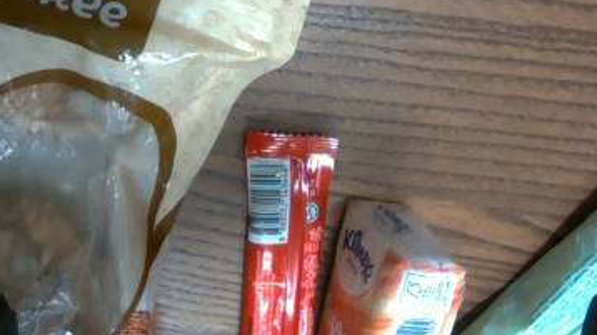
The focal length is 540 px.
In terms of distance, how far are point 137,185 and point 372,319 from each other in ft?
0.295

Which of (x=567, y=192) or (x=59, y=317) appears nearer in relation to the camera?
(x=59, y=317)

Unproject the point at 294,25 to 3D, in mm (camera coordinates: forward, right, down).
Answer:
(169, -1, -45)

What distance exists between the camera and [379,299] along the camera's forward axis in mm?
177

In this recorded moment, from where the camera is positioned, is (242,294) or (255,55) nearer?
(255,55)

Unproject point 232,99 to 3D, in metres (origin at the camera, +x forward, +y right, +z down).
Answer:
(0.184, -0.023, -0.024)

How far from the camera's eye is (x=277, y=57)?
0.169m

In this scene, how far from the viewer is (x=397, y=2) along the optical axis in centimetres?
19.6

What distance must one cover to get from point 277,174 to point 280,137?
0.013 metres

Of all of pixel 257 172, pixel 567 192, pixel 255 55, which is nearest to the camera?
pixel 255 55

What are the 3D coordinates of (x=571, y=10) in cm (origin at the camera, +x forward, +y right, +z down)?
(21.4, 10.9, -6.3)

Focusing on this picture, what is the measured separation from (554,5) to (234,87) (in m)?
0.132

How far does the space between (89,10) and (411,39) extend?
115mm

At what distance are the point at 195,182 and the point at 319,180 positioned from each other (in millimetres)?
45

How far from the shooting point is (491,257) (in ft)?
0.799

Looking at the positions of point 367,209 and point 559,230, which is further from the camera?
point 559,230

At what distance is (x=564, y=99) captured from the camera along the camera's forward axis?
22.6 cm

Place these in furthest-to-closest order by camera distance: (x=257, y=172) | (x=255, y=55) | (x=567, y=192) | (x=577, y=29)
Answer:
(x=567, y=192), (x=577, y=29), (x=257, y=172), (x=255, y=55)

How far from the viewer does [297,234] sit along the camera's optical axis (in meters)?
0.204

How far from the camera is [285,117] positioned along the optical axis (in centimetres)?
20.1

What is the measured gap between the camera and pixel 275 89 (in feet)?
0.644

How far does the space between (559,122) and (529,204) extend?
0.038 metres

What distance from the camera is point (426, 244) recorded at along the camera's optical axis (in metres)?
0.186
